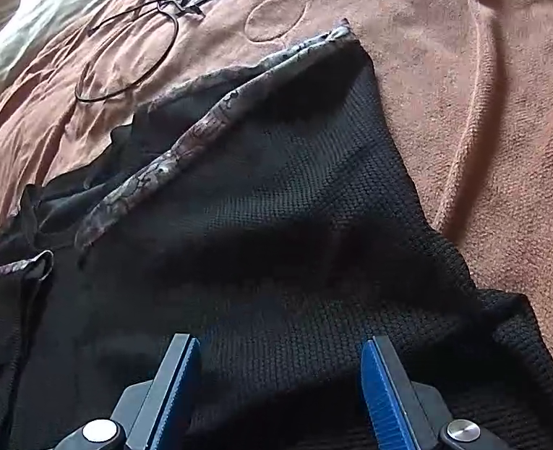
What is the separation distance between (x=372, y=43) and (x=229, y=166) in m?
0.112

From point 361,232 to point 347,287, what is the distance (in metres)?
0.023

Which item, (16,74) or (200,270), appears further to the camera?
(16,74)

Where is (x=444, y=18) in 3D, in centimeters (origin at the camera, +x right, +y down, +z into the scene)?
(9.5, -11.7, 22.5)

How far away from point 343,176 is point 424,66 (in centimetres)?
8.1

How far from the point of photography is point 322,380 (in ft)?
0.507

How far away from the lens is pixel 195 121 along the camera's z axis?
0.945 feet

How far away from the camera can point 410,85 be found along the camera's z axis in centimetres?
22.0

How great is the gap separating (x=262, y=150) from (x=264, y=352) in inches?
4.40

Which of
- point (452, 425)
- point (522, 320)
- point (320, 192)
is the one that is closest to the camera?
point (452, 425)

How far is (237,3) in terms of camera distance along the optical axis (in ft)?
1.153

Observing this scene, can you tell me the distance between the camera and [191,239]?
0.225m

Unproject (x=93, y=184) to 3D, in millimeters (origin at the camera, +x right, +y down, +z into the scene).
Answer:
(-153, -35, 358)

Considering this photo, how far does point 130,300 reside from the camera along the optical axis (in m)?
0.242

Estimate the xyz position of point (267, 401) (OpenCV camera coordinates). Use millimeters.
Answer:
(-4, 66, 160)

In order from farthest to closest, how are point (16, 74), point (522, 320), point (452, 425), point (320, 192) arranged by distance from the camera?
point (16, 74) > point (320, 192) > point (522, 320) > point (452, 425)

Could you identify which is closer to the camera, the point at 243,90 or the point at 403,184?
the point at 403,184

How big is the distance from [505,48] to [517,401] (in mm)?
170

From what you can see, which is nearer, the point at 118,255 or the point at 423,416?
the point at 423,416

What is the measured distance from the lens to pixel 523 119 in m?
0.176

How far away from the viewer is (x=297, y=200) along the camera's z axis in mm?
203

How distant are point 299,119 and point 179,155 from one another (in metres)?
0.082

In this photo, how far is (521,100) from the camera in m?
0.180
